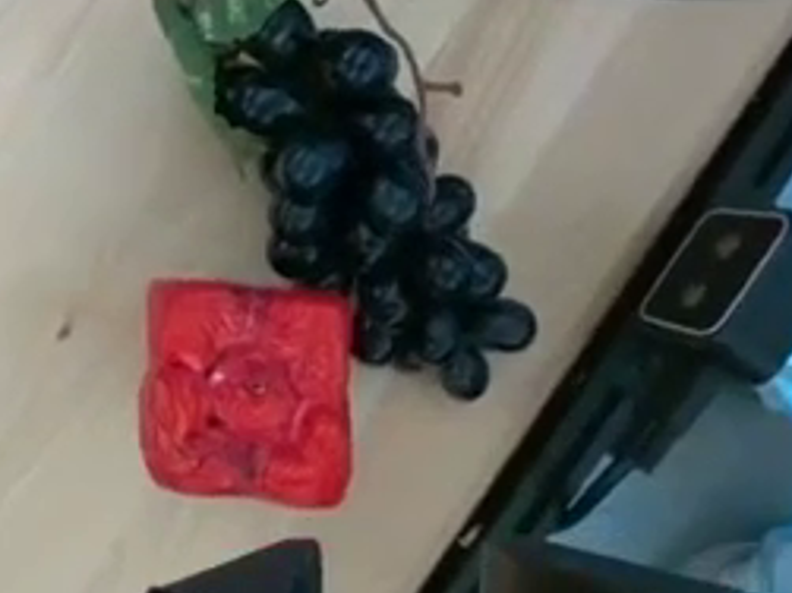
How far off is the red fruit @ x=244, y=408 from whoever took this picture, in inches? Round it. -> 10 in
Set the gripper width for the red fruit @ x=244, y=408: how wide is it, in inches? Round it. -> 2 in
